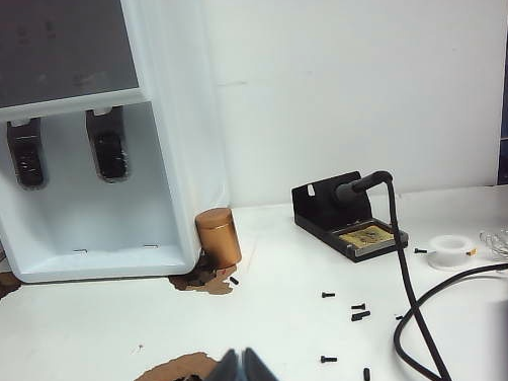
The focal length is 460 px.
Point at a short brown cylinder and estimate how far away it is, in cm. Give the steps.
Pixel: (216, 223)
Edges: (211, 209), (226, 267)
Size in the image = √((226 - 211)² + (267 - 209)²) = 60 px
Actual size ≈ 7.5 cm
Distance = focal length · actual size / size in the image = 460 · 7.5 / 60 = 57.5 cm
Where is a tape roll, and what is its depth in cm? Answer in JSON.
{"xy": [449, 251], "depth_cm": 48.5}
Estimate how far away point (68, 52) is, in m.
0.462
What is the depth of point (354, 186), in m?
0.537
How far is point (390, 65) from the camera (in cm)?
65.8
